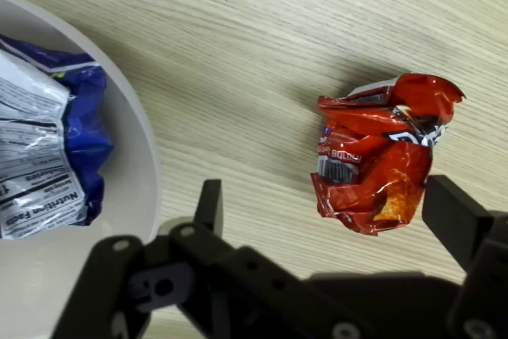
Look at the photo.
What would you say the width of the crumpled red chip bag is? Tell me briefly.
Answer:
Approximately 7.7 cm.
